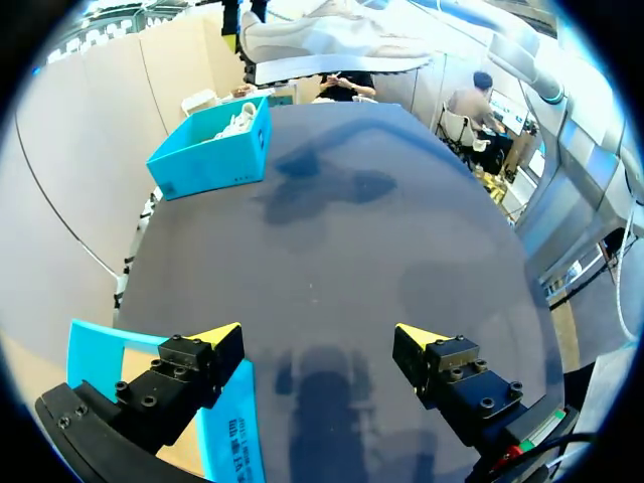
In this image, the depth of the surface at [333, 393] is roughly 23.9 cm.
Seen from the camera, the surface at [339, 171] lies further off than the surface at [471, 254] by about 15.4 cm.
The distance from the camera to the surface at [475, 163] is 184.5 cm.
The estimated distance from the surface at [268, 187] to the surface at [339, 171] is 18.2 cm.
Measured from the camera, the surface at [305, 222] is 41.5 cm away.
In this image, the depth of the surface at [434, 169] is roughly 52.8 cm.
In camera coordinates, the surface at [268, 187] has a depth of 48.6 cm.
